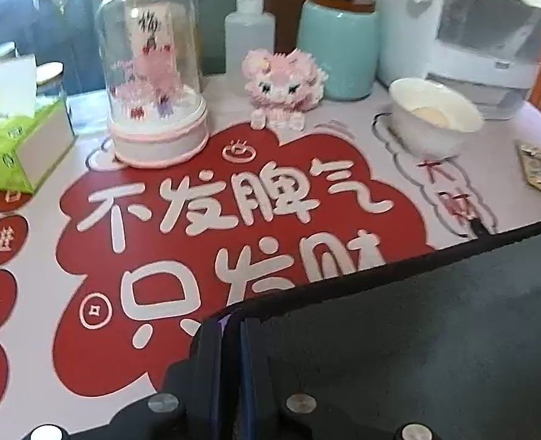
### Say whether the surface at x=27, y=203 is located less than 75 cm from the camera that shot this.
Yes.

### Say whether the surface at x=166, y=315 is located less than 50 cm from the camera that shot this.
Yes.

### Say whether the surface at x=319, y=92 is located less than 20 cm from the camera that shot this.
No.

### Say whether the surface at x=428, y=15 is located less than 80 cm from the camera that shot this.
Yes.

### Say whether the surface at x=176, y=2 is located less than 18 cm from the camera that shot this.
No.

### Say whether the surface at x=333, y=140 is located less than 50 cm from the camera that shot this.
Yes.

